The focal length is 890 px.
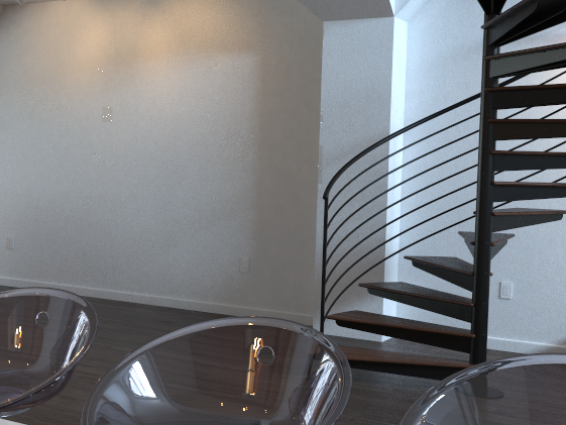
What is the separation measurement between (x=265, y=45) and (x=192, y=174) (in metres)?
1.36

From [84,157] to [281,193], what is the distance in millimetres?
2263

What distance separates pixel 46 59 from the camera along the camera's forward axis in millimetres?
9069

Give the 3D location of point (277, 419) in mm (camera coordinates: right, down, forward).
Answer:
(-11, 427, 1851)

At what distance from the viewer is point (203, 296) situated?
826 cm

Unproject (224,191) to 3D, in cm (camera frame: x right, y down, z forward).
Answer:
(-53, -19, 812)

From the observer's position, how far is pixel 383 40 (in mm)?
7066

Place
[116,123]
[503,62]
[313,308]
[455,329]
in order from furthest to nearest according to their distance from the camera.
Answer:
[116,123] → [313,308] → [455,329] → [503,62]

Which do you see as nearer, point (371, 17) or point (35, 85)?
point (371, 17)

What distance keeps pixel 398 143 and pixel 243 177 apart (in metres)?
1.51

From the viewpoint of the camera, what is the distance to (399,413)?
5.05m

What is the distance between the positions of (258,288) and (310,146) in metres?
1.34

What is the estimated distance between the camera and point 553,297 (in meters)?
6.83

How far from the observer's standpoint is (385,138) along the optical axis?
20.8 ft

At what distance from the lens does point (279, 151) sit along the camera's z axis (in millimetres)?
7849

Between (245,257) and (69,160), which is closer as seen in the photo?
(245,257)

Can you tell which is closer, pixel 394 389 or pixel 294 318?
pixel 394 389

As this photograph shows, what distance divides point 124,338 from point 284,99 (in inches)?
99.1

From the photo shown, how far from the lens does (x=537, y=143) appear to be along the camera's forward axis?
6.86 metres

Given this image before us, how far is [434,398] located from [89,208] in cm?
757

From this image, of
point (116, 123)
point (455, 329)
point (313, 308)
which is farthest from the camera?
point (116, 123)

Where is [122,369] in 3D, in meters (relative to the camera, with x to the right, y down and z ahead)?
(-0.34, 0.33, 1.86)

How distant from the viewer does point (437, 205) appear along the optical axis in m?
7.22
